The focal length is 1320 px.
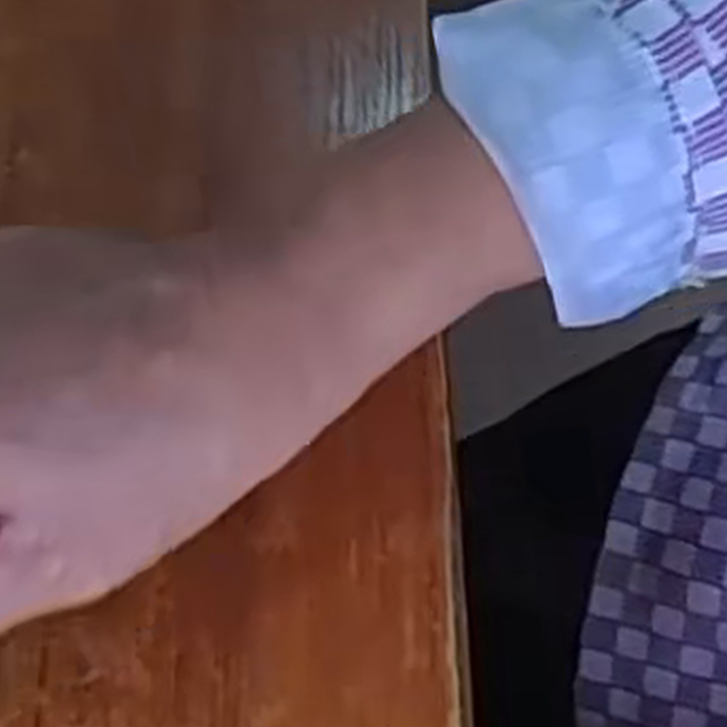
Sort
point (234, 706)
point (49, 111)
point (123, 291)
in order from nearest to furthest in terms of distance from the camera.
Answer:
point (123, 291) → point (234, 706) → point (49, 111)

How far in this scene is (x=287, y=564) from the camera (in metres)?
0.327

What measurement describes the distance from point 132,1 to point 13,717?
0.679 feet

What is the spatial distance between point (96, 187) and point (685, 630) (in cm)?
23.2

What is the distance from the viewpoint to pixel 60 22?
0.395 m

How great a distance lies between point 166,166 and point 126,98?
2.7 centimetres

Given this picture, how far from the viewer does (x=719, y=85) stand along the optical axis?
11.30 inches

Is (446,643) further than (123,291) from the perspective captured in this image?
Yes

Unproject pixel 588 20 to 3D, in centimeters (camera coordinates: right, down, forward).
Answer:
(5.1, -7.8, 29.2)

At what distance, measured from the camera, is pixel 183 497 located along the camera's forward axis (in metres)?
0.285

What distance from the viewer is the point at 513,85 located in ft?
0.936

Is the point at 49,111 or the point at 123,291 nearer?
the point at 123,291

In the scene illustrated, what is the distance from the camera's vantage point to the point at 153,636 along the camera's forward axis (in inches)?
12.67

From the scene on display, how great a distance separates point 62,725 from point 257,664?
1.78 inches

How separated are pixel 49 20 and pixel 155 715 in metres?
0.205

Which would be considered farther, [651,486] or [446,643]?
[651,486]

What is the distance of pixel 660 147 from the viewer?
0.940 ft

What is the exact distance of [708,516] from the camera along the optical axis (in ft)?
1.420

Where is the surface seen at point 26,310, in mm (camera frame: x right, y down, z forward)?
(-70, -12, 281)

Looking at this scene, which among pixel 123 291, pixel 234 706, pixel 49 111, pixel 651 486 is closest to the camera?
pixel 123 291

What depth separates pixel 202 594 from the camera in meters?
0.325

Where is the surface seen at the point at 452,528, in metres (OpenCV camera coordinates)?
(0.022, 0.039, 0.326)

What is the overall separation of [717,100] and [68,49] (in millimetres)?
201
